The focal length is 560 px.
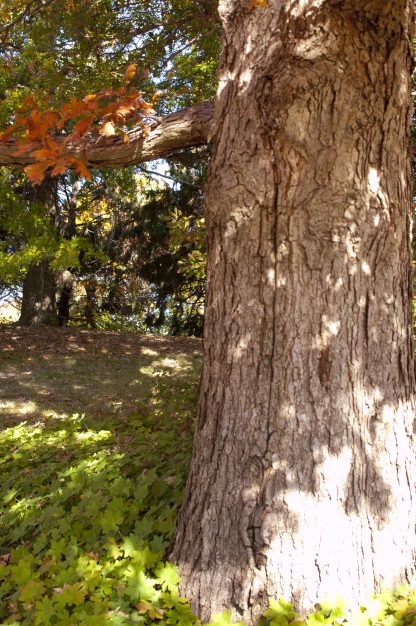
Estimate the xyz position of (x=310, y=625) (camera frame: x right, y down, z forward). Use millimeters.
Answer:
(457, 1394, 2506)

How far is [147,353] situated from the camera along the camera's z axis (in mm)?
11109

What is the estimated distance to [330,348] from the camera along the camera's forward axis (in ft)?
9.18

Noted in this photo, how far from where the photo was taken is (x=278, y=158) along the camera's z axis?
2834 millimetres

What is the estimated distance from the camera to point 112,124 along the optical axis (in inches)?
138

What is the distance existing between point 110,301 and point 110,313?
0.47 m

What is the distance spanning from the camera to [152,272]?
50.9ft

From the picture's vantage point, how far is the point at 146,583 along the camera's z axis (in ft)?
9.06

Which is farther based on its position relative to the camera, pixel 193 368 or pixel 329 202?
pixel 193 368

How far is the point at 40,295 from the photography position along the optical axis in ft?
44.8

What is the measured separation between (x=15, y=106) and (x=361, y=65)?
751 centimetres

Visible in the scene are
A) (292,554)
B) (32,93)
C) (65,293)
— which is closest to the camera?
(292,554)

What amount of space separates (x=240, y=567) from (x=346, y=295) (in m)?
1.42

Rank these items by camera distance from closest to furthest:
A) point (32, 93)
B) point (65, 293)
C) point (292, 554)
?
point (292, 554)
point (32, 93)
point (65, 293)

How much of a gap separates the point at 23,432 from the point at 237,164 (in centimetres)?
438

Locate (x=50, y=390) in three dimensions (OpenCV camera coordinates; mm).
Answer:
(-2327, 1145, 8297)

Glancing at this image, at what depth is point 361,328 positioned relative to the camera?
112 inches

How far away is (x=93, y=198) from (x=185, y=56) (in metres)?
6.71

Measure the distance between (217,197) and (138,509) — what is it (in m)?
1.91

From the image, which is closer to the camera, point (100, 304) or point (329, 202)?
point (329, 202)

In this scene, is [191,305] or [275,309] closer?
[275,309]

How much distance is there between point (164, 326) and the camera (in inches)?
679

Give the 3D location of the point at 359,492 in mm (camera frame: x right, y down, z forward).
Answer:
(734, 870, 2721)
